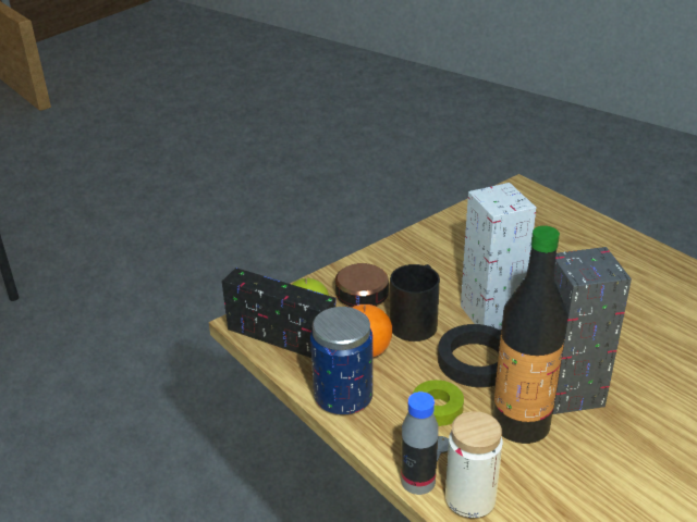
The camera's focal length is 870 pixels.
Operator: Is the can near (362, 285) at a shallower depth than the jar near (342, 360)? (Y/N)
Robot: N.
Operator: distance camera the spot at pixel (533, 389)
Report lengths in inches.
Robot: 42.4
Operator: What is the depth value of the box near (494, 250), in inches?
Robot: 48.3
Operator: closest to cam between the spot at pixel (480, 506) and the spot at pixel (290, 422)?
Robot: spot at pixel (480, 506)
Operator: camera distance: the spot at pixel (290, 310) less than the spot at pixel (174, 491)? (Y/N)
Robot: Y.
